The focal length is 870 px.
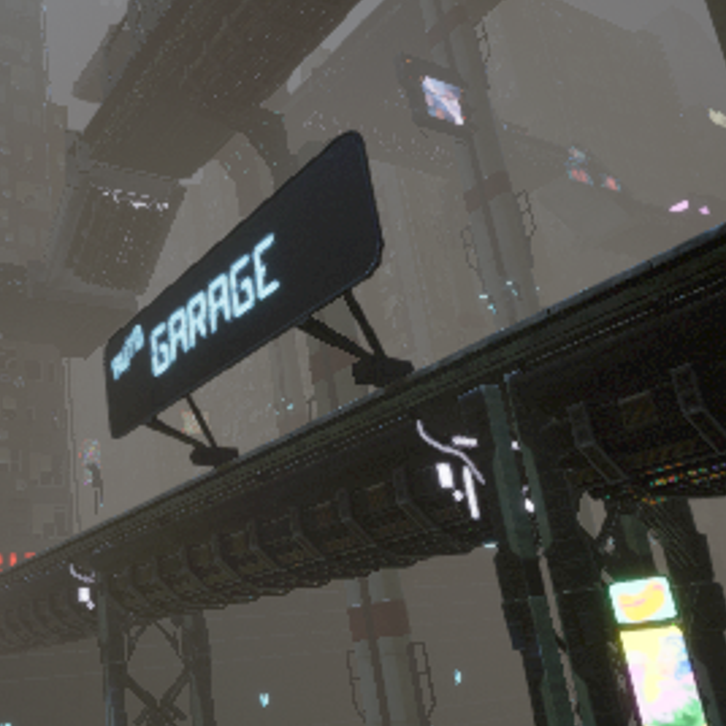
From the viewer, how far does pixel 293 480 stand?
1519 cm

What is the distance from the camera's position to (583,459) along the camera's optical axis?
1168 centimetres

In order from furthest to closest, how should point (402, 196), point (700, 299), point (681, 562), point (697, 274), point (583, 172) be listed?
point (402, 196)
point (583, 172)
point (681, 562)
point (700, 299)
point (697, 274)

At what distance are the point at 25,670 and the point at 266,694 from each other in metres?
11.5

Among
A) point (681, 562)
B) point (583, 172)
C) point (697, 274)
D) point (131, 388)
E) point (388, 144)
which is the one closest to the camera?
point (697, 274)

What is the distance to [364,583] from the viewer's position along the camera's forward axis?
28.7 metres

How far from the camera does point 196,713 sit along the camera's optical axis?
74.1 feet

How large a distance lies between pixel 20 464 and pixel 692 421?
40.8 metres

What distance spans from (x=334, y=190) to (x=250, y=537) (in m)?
7.40

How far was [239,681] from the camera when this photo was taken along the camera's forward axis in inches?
1495

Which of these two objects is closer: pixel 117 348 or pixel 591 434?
pixel 591 434

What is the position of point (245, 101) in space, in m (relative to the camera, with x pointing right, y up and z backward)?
(-4.44, 9.41, -31.62)

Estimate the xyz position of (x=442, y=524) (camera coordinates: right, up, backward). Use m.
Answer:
(1.09, -2.45, -13.58)

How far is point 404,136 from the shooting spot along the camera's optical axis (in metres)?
59.9

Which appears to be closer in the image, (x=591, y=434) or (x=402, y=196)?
(x=591, y=434)

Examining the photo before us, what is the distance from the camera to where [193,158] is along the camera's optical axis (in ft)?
119

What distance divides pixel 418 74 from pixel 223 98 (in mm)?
11740

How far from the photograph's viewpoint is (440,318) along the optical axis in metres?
71.8

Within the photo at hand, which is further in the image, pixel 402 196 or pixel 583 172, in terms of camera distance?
pixel 402 196

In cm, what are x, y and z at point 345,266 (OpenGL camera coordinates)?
(-31, 120, -1129)

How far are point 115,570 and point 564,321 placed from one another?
14.2 metres

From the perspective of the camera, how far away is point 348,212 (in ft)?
37.3

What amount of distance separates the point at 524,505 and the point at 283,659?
98.2 feet
